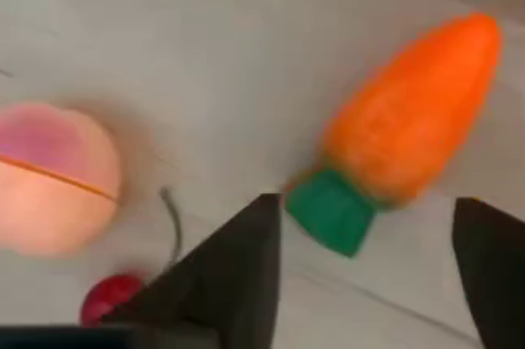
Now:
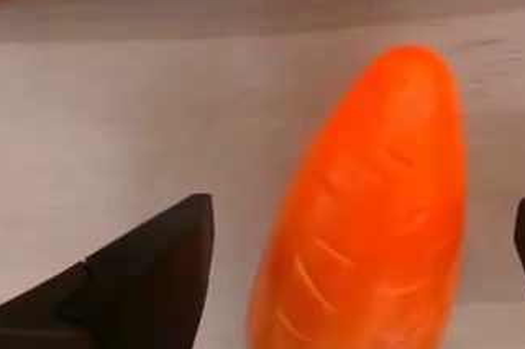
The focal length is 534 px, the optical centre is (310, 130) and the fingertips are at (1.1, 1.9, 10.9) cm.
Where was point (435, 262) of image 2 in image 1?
[455, 124]
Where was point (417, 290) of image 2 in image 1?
[440, 137]
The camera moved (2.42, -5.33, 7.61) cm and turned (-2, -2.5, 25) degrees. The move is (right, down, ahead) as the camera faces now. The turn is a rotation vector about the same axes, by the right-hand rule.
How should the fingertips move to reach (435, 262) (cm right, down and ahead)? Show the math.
Match in image 1: (455, 124)
Lens distortion: small
Without the rotation = (455, 124) rotated by (2, 2.5, -25) degrees = (460, 39)
Parallax in y = 39 - 262 = -223 px
Pixels from centre = 39 - 130 = -91 px
Depth = (focal length × move down - pixels from centre × move ahead) / parallax = (534 × (-5.33) - (-91) × 7.61) / (-223) = (-2846.22 - (-692.51)) / (-223) = -2153.71 / (-223) = 9.7 cm
Right of the camera = (x - centre x) × depth / focal length = (435 - 310) × 9.7 / 534 = 2.3 cm
Down from the camera = (y - centre y) × depth / focal length = (262 - 130) × 9.7 / 534 = 2.4 cm
Offset = (right, down, depth) - fingertips = (2.3, 2.4, 9.7) - (1.1, 1.9, 10.9) = (1.2, 0.5, -1.2) cm
Between the fingers? yes
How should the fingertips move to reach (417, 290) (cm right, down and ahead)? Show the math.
Match in image 1: (440, 137)
Lens distortion: small
Without the rotation = (440, 137) rotated by (2, 2.5, -25) degrees = (451, 58)
Parallax in y = 58 - 290 = -232 px
Pixels from centre = 58 - 130 = -72 px
Depth = (focal length × move down - pixels from centre × move ahead) / parallax = (534 × (-5.33) - (-72) × 7.61) / (-232) = (-2846.22 - (-547.92)) / (-232) = -2298.3 / (-232) = 9.9 cm
Right of the camera = (x - centre x) × depth / focal length = (417 - 310) × 9.9 / 534 = 2.0 cm
Down from the camera = (y - centre y) × depth / focal length = (290 - 130) × 9.9 / 534 = 3.0 cm
Offset = (right, down, depth) - fingertips = (2.0, 3.0, 9.9) - (1.1, 1.9, 10.9) = (0.9, 1.1, -1.0) cm
Between the fingers? yes
